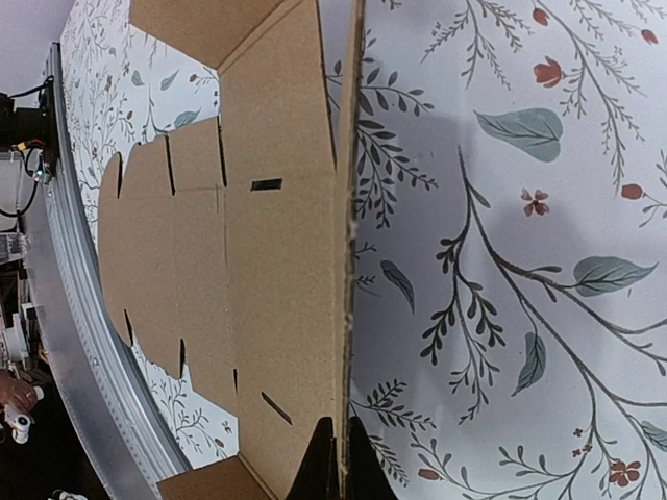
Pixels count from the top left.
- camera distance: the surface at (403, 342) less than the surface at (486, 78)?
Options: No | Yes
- No
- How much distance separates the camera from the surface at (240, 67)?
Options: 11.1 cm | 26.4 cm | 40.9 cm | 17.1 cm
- 17.1 cm
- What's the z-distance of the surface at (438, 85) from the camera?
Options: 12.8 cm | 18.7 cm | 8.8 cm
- 12.8 cm
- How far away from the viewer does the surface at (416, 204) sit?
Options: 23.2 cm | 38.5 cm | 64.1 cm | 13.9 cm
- 13.9 cm
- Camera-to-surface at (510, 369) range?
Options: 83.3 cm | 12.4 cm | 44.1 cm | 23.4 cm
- 12.4 cm
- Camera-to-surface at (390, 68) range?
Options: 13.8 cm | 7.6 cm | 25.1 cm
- 13.8 cm
